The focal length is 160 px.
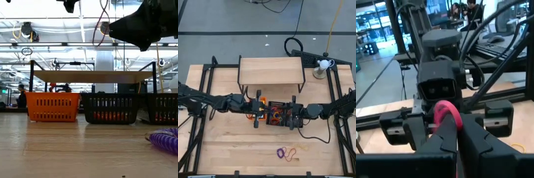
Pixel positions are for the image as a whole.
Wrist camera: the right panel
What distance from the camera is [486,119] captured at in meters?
0.21

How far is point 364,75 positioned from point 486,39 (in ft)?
12.38

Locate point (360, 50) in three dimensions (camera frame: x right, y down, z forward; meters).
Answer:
(-2.708, -1.246, 5.043)

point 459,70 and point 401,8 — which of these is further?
point 401,8

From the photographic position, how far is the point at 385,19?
4854 millimetres

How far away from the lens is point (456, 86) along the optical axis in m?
0.21

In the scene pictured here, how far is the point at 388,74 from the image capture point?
12.740 ft

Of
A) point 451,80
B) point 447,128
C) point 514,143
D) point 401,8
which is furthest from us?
point 514,143

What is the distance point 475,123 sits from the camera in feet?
0.29

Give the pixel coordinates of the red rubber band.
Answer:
(455, 113)

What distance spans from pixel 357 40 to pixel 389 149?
212.76 inches

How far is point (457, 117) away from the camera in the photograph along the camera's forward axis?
0.10 metres

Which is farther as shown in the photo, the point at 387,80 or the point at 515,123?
the point at 387,80

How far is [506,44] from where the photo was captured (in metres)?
1.04

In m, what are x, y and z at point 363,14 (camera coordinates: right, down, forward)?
(-2.449, -2.239, 4.727)

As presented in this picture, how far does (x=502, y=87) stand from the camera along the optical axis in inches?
26.79

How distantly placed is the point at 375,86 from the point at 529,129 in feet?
11.06

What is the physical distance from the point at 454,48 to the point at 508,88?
491 millimetres
